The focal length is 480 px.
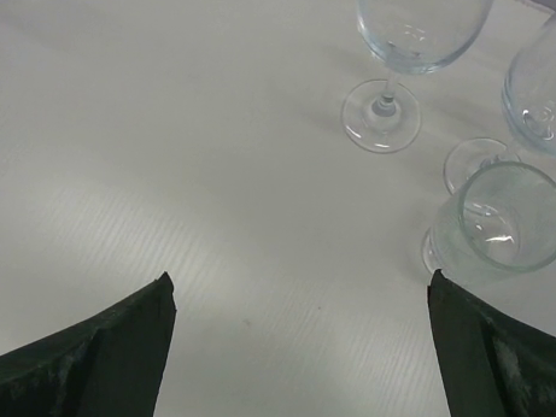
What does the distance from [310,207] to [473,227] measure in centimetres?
13.1

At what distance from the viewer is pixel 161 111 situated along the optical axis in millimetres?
421

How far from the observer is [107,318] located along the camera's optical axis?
4.41 inches

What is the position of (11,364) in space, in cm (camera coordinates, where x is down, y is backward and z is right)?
(2.8, -8.7, -4.8)

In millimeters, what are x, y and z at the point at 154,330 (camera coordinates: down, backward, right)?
(34, -133, -34)

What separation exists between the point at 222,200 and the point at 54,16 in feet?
0.784

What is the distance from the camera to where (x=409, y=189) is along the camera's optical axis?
1.276 ft

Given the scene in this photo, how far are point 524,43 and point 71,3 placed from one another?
1.379 feet

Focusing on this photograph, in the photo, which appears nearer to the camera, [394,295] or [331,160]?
[394,295]

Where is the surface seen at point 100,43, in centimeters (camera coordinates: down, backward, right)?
(-14.7, -44.4, -15.8)

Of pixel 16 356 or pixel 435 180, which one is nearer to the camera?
pixel 16 356

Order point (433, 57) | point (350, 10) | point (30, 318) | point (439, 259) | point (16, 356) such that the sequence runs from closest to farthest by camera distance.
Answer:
point (16, 356) < point (433, 57) < point (439, 259) < point (30, 318) < point (350, 10)

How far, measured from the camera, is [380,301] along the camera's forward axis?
14.28 inches

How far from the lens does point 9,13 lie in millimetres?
457

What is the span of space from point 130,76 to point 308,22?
0.547ft

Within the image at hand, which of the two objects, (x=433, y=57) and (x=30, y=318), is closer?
(x=433, y=57)

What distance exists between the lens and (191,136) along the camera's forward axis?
41.2 centimetres

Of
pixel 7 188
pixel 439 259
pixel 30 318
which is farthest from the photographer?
pixel 7 188

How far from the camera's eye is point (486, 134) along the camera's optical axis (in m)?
0.400

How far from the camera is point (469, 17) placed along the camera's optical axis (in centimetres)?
25.0

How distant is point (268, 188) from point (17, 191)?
0.673 feet

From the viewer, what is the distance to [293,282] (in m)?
0.371

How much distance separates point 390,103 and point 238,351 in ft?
0.779
